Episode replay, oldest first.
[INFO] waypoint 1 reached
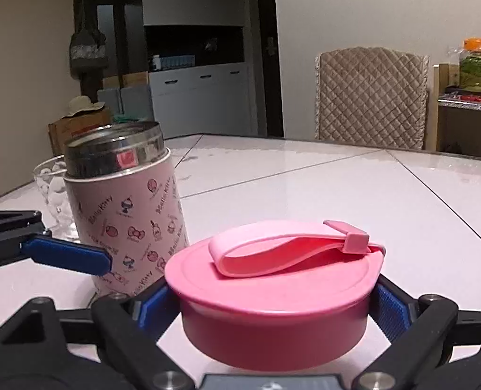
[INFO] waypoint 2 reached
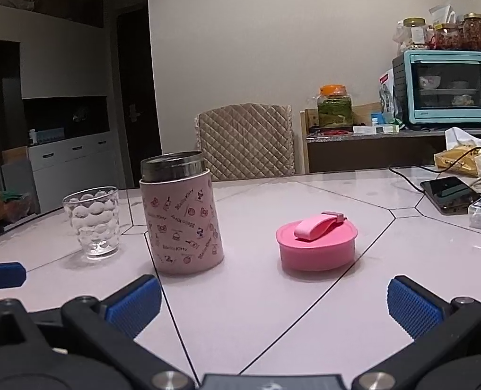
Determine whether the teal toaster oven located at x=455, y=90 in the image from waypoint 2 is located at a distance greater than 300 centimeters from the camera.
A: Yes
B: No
B
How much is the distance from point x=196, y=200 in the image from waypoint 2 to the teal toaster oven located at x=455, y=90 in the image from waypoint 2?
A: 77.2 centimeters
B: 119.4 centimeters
B
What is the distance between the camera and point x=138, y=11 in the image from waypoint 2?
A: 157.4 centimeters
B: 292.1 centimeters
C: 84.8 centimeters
B
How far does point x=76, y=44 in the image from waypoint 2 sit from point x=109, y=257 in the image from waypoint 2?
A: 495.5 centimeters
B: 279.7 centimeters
B
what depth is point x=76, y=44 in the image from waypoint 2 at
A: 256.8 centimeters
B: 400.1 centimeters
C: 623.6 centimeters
A
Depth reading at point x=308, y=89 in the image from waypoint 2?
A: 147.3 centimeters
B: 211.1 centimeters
A
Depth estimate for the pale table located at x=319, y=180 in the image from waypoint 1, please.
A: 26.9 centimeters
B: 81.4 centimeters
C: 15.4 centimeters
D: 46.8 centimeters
D
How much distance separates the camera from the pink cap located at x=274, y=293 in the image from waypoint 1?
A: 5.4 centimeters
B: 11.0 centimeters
B
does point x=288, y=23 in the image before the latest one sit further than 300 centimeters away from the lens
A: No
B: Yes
A
